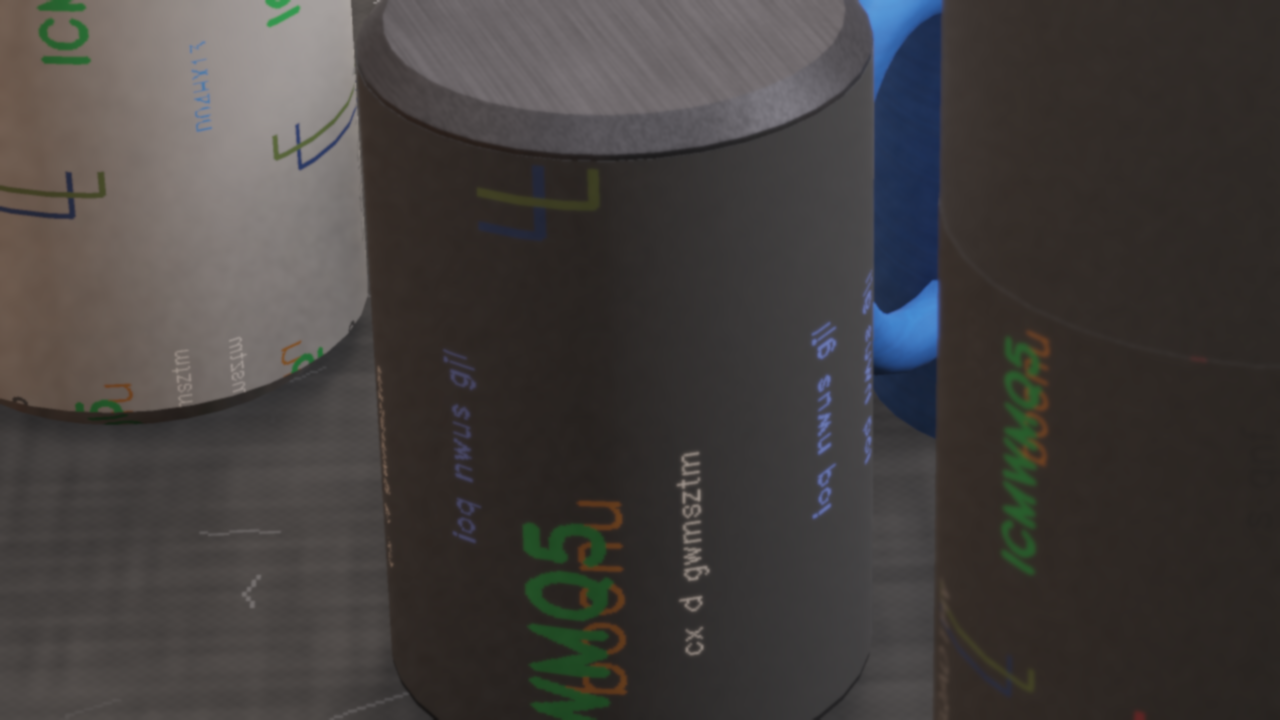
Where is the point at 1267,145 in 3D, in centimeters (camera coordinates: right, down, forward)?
(6.4, -2.2, 45.8)

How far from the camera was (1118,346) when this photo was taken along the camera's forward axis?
0.48 meters

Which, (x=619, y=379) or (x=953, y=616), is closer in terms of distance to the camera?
(x=953, y=616)

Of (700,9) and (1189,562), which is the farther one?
(700,9)

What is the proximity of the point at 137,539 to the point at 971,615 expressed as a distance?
249 millimetres

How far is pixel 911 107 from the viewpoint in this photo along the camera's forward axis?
728mm

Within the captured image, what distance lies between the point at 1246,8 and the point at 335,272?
1.099 feet

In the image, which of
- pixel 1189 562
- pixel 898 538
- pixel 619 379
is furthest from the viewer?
pixel 898 538

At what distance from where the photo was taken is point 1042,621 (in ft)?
1.64

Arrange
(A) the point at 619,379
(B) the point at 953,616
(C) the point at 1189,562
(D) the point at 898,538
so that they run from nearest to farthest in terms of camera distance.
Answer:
(C) the point at 1189,562 < (B) the point at 953,616 < (A) the point at 619,379 < (D) the point at 898,538

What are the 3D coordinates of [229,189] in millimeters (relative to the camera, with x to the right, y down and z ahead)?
(-67, -28, 741)

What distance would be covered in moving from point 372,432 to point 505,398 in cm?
12.6

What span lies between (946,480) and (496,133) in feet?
0.41

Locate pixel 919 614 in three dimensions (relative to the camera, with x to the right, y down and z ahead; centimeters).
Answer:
(4.4, 4.0, 70.7)

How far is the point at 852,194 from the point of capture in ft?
2.10

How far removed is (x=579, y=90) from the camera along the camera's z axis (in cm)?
62.2

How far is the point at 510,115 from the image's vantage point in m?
0.62

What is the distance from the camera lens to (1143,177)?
18.31 inches

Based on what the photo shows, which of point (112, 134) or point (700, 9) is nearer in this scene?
point (700, 9)

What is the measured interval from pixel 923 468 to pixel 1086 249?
273mm

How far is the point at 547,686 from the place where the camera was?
25.92 inches

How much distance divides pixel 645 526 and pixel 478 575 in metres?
0.03

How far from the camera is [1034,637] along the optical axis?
0.50 m
